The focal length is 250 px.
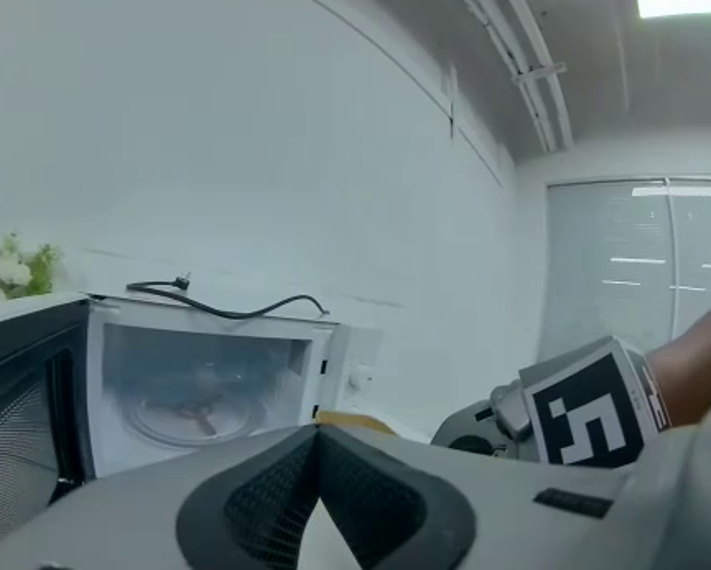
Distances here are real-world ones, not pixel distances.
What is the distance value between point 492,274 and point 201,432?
6.484ft

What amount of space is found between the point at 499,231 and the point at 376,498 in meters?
2.210

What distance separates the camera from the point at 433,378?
1.296 meters

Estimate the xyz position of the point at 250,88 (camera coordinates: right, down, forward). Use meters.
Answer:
(-0.284, -0.578, 0.574)

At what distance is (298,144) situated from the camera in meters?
0.692

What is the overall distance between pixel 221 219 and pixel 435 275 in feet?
3.286

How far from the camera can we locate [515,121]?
7.423 feet

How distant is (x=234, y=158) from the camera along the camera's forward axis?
56.7 cm

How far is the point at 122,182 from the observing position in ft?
1.285

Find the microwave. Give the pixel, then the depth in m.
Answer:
[204, 384], 0.472 m

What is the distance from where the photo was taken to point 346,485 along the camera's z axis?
7.7 centimetres

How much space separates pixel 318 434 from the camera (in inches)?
3.69

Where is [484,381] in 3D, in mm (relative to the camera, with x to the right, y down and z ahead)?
(1070, 771, 1872)

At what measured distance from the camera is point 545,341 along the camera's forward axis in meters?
1.943

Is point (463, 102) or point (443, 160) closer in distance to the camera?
point (443, 160)

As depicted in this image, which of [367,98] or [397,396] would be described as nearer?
[367,98]

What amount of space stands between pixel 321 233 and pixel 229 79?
1.751 ft

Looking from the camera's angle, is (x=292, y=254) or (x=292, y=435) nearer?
(x=292, y=435)
